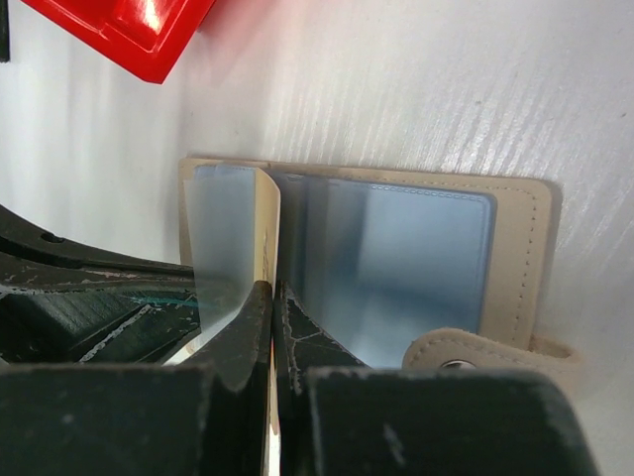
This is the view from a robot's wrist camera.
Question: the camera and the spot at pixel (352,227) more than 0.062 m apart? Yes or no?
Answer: Yes.

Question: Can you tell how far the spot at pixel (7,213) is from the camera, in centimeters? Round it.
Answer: Approximately 16 cm.

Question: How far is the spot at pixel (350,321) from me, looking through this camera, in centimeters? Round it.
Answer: Approximately 15 cm.

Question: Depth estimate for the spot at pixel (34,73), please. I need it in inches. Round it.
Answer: Approximately 13 in.

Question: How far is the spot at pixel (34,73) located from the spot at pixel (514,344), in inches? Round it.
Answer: Approximately 16 in.

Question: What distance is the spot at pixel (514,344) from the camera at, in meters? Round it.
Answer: Approximately 0.12 m.

